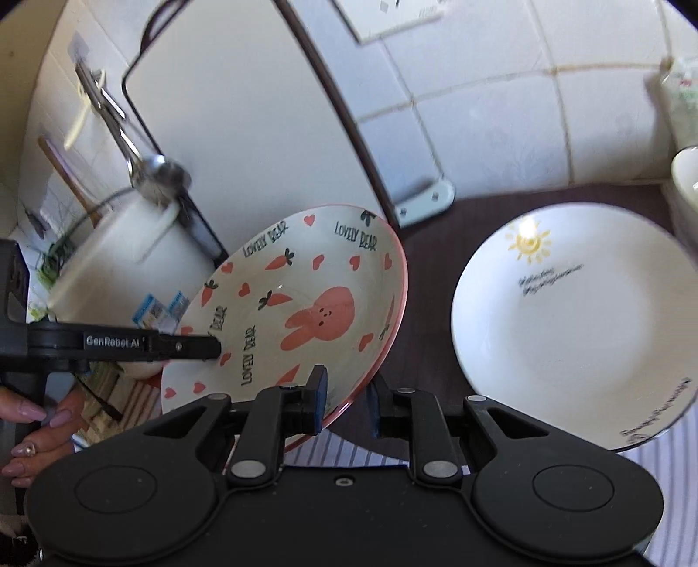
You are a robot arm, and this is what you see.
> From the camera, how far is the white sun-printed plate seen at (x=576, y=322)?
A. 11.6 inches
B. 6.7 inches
B
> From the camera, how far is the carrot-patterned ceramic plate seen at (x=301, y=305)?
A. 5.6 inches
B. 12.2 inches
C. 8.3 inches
C
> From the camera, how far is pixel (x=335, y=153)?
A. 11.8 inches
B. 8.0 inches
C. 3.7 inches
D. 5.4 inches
A
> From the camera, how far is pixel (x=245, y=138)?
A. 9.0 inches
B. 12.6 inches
B
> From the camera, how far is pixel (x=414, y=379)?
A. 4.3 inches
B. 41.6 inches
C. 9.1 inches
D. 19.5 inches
C
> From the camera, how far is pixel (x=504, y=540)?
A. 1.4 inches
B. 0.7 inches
A
